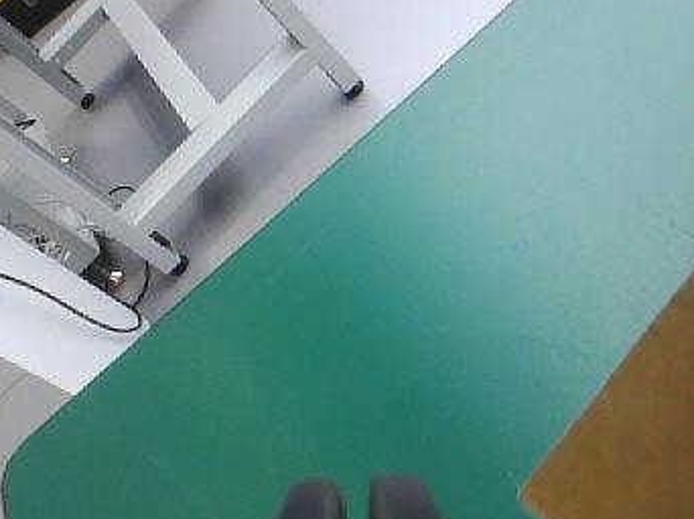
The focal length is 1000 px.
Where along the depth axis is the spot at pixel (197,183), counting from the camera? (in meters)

around 2.346 m

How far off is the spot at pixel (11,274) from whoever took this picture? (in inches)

around 73.1 in

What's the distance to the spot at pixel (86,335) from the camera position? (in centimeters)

around 194.4 cm

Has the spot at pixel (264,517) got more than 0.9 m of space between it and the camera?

no

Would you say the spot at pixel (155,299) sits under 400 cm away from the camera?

yes

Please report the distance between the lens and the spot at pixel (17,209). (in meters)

around 2.375 m

